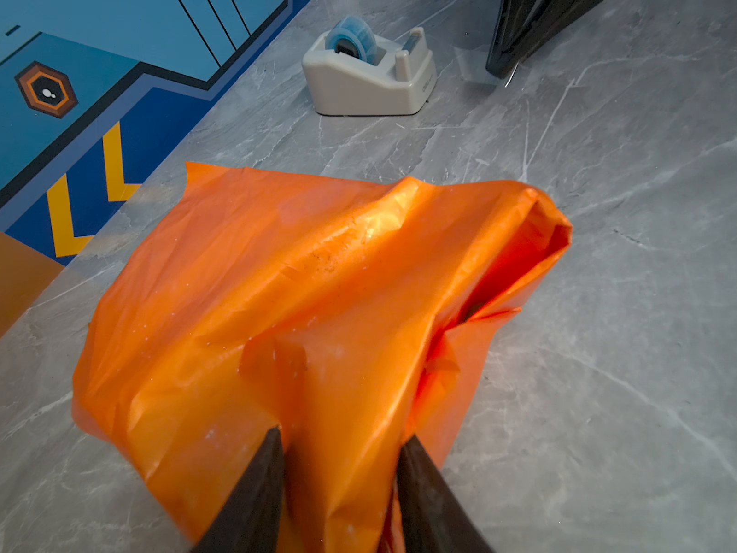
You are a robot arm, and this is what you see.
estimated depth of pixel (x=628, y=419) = 14.1 centimeters.
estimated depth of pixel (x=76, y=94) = 30.9 centimeters.
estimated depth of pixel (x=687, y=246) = 16.8 centimeters.
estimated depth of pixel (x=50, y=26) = 28.0 centimeters.
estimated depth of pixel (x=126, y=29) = 33.1 centimeters.
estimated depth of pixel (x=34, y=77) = 28.0 centimeters.
